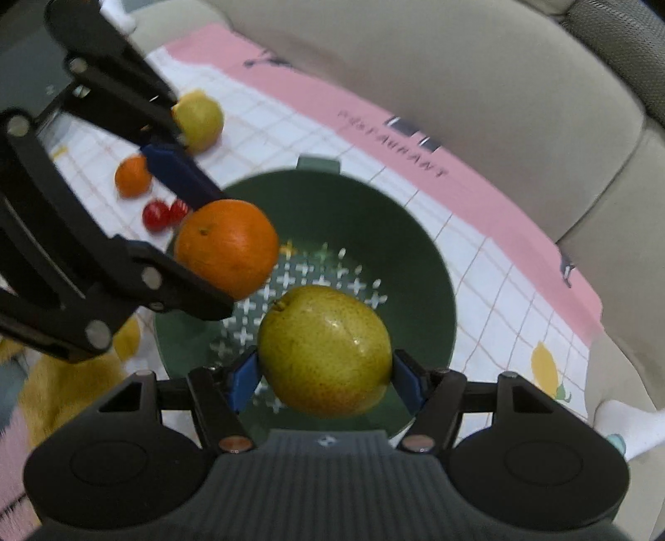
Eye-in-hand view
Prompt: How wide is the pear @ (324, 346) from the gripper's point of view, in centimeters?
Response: Looks like 5.7 centimeters.

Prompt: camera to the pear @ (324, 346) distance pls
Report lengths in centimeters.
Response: I'd estimate 11.5 centimeters.

